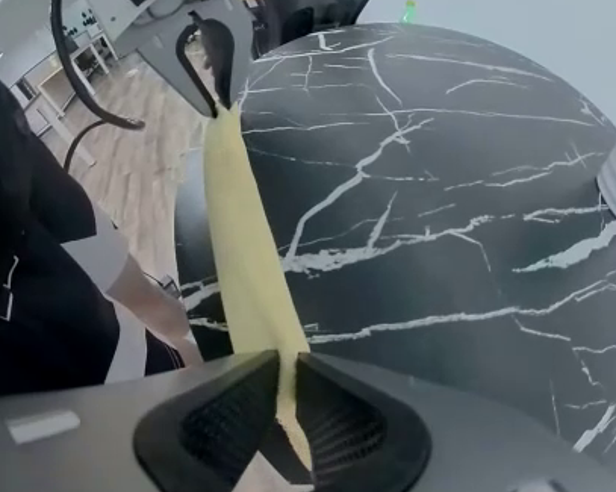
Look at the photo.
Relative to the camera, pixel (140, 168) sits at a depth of 1273 mm.
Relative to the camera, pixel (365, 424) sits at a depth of 65 mm.
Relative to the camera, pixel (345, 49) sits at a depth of 297 mm.
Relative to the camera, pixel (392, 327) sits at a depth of 128 mm.
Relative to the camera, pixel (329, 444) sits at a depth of 82 mm.
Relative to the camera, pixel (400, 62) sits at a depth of 267 mm.
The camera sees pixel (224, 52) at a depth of 160 mm.
